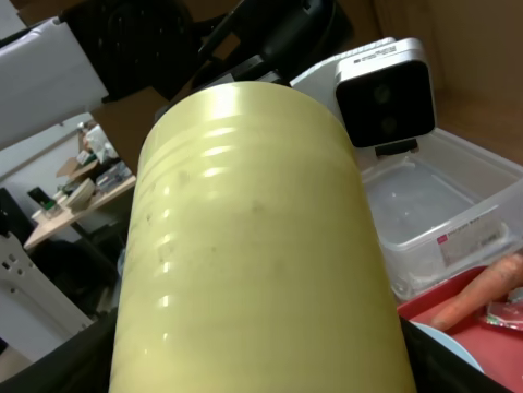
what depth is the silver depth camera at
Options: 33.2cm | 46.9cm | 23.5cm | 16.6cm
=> 16.6cm
